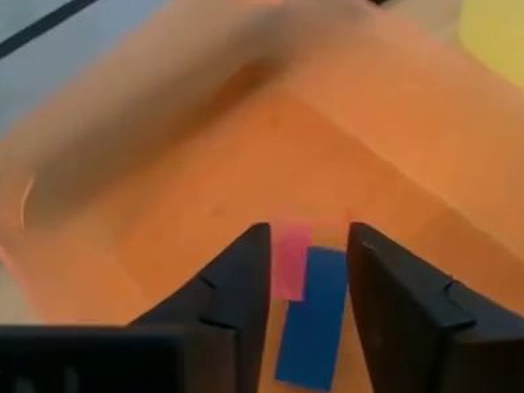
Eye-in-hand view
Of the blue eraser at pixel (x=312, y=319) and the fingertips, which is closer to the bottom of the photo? The blue eraser at pixel (x=312, y=319).
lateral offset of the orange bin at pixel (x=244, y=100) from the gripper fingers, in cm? Left 2.4 centimetres.
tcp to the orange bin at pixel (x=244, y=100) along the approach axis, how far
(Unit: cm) 10.8 centimetres.
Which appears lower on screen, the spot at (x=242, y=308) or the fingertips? The spot at (x=242, y=308).
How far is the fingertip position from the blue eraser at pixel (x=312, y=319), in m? 0.059 metres.
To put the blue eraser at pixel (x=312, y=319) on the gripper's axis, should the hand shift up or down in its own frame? Down.
